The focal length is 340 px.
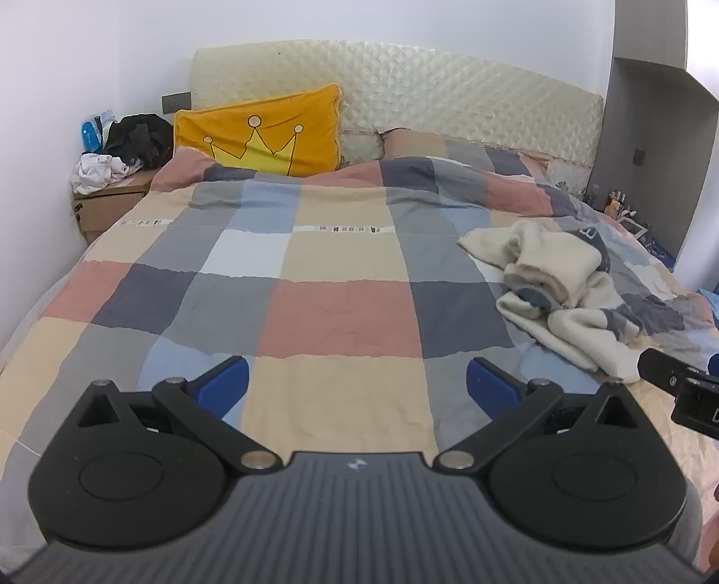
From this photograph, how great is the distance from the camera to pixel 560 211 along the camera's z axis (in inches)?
41.68

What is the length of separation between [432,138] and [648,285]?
956mm

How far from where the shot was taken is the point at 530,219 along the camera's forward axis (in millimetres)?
1029

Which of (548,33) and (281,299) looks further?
(548,33)

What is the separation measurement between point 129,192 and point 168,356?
0.967m

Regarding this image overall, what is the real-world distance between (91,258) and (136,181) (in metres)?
0.593

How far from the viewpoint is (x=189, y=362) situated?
1.513 ft

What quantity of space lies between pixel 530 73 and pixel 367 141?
2.579 ft

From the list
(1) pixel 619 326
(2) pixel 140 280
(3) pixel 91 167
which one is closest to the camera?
(1) pixel 619 326

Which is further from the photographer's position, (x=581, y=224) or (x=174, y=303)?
(x=581, y=224)

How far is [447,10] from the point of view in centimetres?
106.7

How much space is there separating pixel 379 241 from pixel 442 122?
2.487 ft

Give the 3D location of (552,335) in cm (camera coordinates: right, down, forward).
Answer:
(35.6, 9.6, 56.6)

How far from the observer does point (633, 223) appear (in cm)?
127.4

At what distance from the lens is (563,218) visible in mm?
1039

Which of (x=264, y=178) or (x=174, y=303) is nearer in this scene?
(x=174, y=303)

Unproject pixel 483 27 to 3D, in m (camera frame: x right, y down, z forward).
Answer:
(0.525, -1.104, 1.101)

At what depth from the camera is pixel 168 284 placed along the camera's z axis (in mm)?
607

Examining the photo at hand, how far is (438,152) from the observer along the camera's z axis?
3.946 feet

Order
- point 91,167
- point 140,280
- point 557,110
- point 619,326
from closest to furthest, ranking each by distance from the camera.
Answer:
point 619,326, point 140,280, point 91,167, point 557,110

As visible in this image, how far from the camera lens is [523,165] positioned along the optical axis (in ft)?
4.028

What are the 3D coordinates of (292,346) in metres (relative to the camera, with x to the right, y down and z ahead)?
(-0.107, 0.096, 0.522)

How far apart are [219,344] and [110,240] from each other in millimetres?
547
